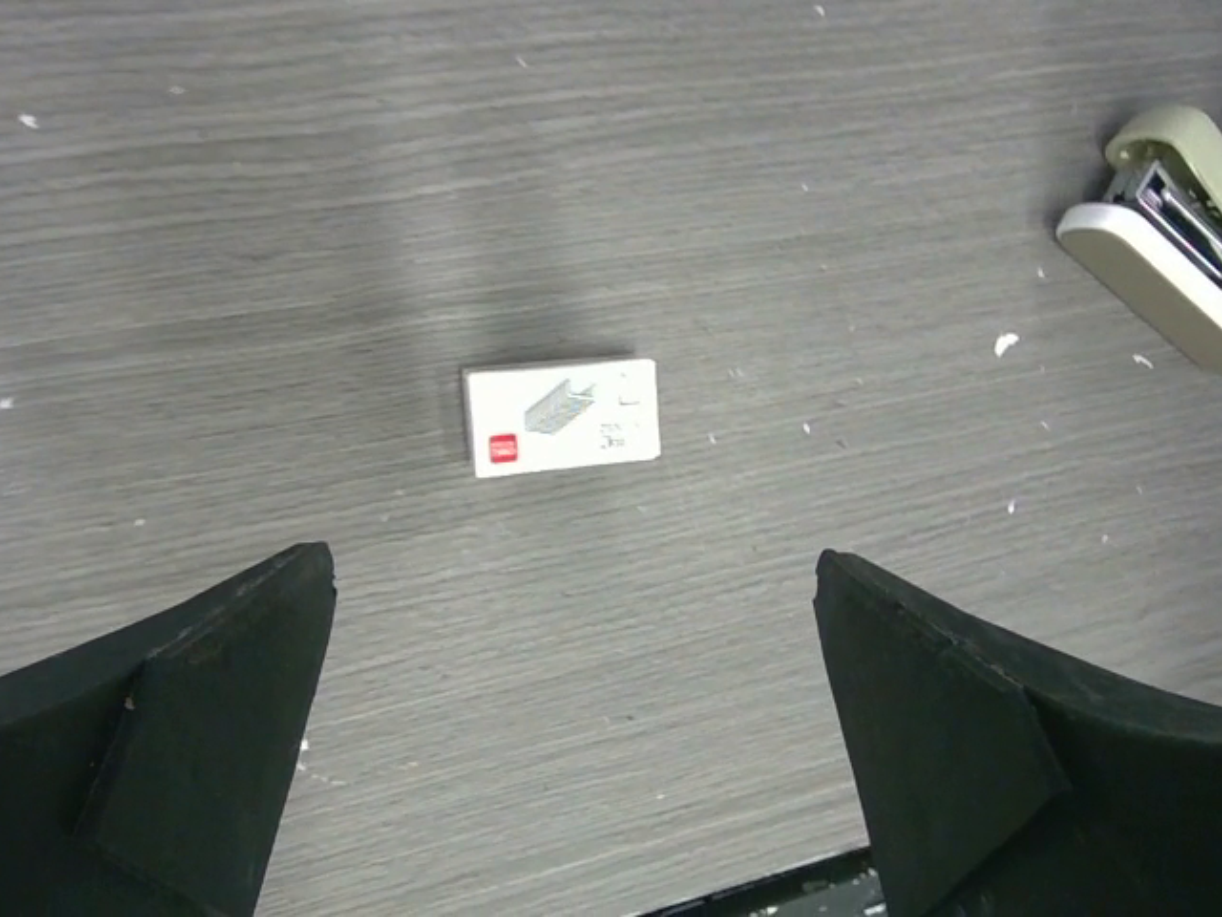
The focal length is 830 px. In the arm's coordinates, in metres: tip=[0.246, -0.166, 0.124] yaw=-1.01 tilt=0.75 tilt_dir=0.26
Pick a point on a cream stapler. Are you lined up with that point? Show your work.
Cream stapler: pixel (1184, 243)
Where the gripper would land, going straight down: (486, 473)
Offset right in the picture ≈ 0.238 m
Offset up in the picture ≈ 0.070 m
Picture right, in the arm's axes = (cos(yaw), sin(yaw)) = (cos(-1.01), sin(-1.01)) = (0.532, -0.847)
Picture up, in the arm's axes = (-sin(yaw), cos(yaw)) = (0.847, 0.532)
Move = offset right · picture right + offset up · picture up = 0.238 · (0.532, -0.847) + 0.070 · (0.847, 0.532) = (0.186, -0.164) m
Goal = tip + move = (0.246, -0.166) + (0.186, -0.164) = (0.432, -0.330) m
Length of the move = √(0.186² + (-0.164)²) = 0.248 m
Lined up (within 0.02 m)? 0.248 ≥ 0.02, so no
